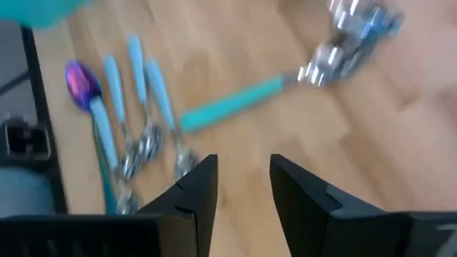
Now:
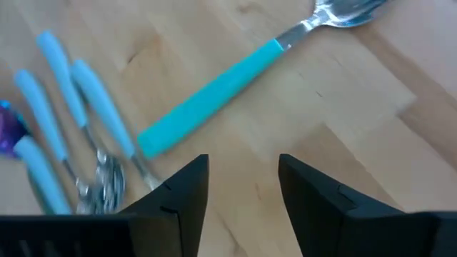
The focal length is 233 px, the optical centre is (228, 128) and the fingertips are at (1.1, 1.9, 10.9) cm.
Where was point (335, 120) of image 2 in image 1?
[303, 136]
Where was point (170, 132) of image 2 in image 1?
[202, 118]
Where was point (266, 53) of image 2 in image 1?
[272, 84]
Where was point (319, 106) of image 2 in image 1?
[295, 125]
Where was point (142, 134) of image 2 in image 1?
[182, 116]
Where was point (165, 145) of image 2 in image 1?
[196, 127]
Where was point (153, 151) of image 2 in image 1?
[186, 129]
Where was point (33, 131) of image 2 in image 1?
[103, 95]
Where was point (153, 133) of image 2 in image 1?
[190, 117]
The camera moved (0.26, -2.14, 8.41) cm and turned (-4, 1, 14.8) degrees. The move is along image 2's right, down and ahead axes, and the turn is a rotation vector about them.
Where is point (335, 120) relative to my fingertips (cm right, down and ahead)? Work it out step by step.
In image 1: (303, 136)
Lens distortion: small
Without the rotation = (303, 136) rotated by (4, -1, -14.8) degrees = (296, 101)
Disparity in x = 296 - 335 = -39 px
Pixels from centre = 296 - 228 = 68 px
Depth = (focal length * move right - pixels from centre * move ahead) / disparity = (233 * 0.26 - 68 * 8.41) / (-39) = (60.58 - 571.88) / (-39) = -511.3 / (-39) = 13.1 cm
Right of the camera = (x - centre x) * depth / focal length = (335 - 228) * 13.1 / 233 = 6.0 cm
Down from the camera = (y - centre y) * depth / focal length = (120 - 128) * 13.1 / 233 = -0.4 cm
Offset = (right, down, depth) - fingertips = (6.0, -0.4, 13.1) - (1.1, 1.9, 10.9) = (4.9, -2.3, 2.2) cm
Between the fingers? no
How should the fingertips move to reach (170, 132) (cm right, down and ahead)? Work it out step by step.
In image 1: (202, 118)
Lens distortion: small
Without the rotation = (202, 118) rotated by (4, -1, -14.8) degrees = (194, 109)
Disparity in x = 194 - 170 = 24 px
Pixels from centre = 194 - 228 = -34 px
Depth = (focal length * move right - pixels from centre * move ahead) / disparity = (233 * 0.26 - (-34) * 8.41) / 24 = (60.58 - (-285.94)) / 24 = 346.52 / 24 = 14.4 cm
Right of the camera = (x - centre x) * depth / focal length = (170 - 228) * 14.4 / 233 = -3.6 cm
Down from the camera = (y - centre y) * depth / focal length = (132 - 128) * 14.4 / 233 = 0.2 cm
Offset = (right, down, depth) - fingertips = (-3.6, 0.2, 14.4) - (1.1, 1.9, 10.9) = (-4.7, -1.7, 3.5) cm
Between the fingers? no
